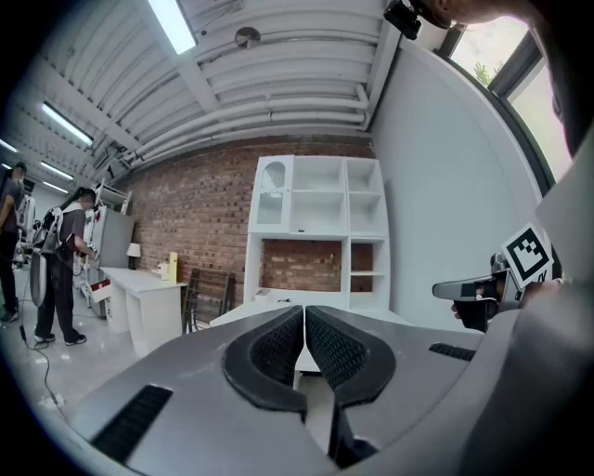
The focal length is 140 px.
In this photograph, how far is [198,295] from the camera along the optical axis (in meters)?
1.21

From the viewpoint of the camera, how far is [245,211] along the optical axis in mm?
1341

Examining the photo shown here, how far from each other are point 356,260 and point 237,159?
1718mm

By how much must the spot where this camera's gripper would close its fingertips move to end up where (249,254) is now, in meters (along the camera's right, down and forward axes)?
(-0.387, 0.067, 0.858)

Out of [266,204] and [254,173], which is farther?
[254,173]

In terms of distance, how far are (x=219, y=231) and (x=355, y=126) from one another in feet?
6.04

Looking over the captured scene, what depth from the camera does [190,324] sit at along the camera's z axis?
1.02 m

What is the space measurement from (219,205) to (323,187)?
1100mm

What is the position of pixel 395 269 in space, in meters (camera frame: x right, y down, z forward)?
(0.792, 0.269, 1.049)

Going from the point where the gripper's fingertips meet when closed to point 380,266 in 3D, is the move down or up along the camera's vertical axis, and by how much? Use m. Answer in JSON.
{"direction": "down", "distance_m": 0.163}

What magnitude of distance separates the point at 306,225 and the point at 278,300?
2.142 ft

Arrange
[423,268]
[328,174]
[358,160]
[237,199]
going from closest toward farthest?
1. [423,268]
2. [358,160]
3. [328,174]
4. [237,199]

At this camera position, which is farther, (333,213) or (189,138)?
(189,138)

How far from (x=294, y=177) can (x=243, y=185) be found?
2.136 ft

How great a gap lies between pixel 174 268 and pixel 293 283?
1265 millimetres

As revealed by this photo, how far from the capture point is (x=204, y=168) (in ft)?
4.87

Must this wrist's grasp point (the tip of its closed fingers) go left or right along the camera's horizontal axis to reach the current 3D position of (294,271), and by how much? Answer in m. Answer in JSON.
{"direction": "left", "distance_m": 0.073}

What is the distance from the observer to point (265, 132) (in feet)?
4.81

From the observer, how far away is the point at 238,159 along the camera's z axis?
146.7 cm

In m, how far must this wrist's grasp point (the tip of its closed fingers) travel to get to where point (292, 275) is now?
1.14

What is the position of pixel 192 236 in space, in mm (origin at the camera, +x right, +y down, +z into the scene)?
(-1215, -9, 1334)

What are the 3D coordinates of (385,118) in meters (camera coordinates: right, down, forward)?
(0.868, -1.237, 1.074)

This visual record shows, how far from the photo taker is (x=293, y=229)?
1.12 m

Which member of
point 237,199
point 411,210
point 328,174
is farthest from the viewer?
point 237,199

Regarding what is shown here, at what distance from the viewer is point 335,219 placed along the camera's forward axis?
47.01 inches

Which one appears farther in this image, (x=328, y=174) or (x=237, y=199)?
(x=237, y=199)

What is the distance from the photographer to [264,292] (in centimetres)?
104.9
